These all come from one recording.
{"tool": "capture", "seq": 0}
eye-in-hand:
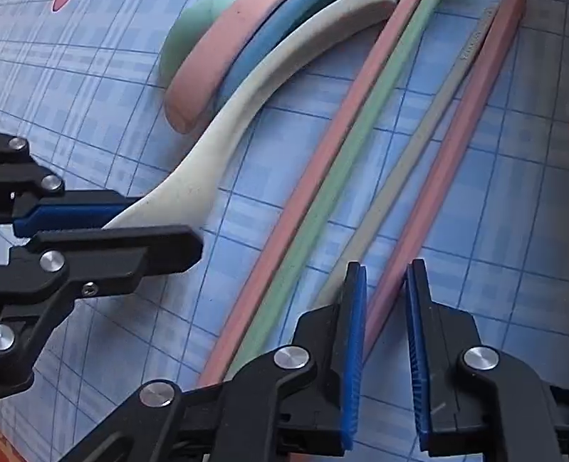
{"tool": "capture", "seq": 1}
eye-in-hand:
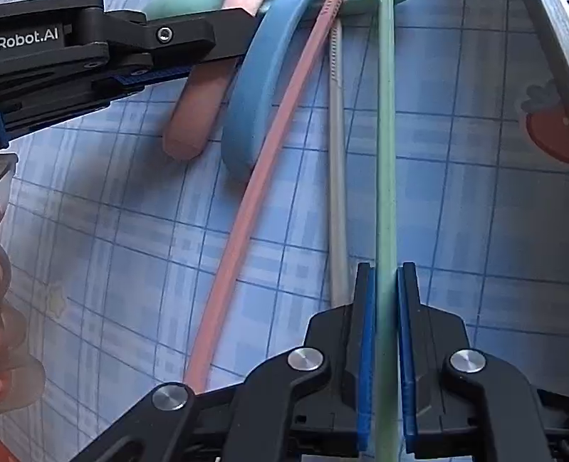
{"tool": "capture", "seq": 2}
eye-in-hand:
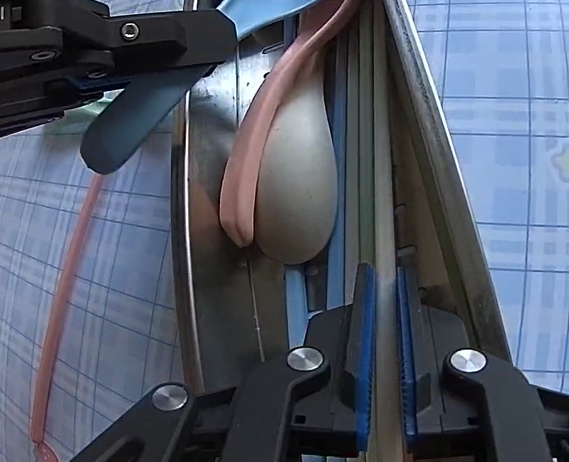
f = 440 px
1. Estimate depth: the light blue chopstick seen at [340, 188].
Looks like 14.8 cm.
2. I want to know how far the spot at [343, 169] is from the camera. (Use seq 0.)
About 13.4 cm.
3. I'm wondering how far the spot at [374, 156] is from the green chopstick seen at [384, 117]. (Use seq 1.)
I'd say 1.8 cm.
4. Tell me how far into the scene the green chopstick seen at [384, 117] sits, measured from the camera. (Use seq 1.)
Roughly 12.5 cm from the viewpoint.
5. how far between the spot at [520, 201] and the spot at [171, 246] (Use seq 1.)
Just about 12.9 cm.
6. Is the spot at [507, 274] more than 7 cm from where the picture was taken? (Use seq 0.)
yep
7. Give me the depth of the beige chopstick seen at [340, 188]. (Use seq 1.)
14.2 cm from the camera.
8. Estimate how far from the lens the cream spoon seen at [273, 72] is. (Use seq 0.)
Approximately 13.5 cm.
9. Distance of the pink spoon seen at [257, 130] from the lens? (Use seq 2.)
15.3 cm, roughly.
